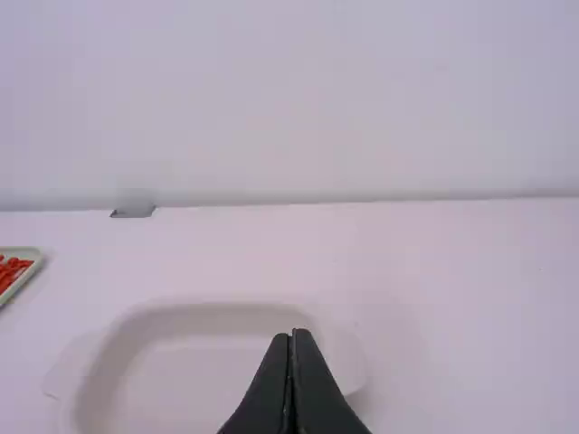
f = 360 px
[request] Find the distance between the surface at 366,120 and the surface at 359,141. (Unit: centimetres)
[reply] ~3 cm
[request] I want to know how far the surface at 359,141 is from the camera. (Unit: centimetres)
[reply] ~55 cm
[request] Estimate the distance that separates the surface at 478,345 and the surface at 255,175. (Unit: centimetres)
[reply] ~39 cm
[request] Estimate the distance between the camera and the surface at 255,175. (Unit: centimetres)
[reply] ~58 cm
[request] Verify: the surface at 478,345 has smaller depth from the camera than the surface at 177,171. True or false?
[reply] true
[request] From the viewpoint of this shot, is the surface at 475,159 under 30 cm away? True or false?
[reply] false
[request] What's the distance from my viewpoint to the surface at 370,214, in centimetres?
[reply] ~55 cm
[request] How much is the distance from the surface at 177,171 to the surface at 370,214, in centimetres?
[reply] ~31 cm
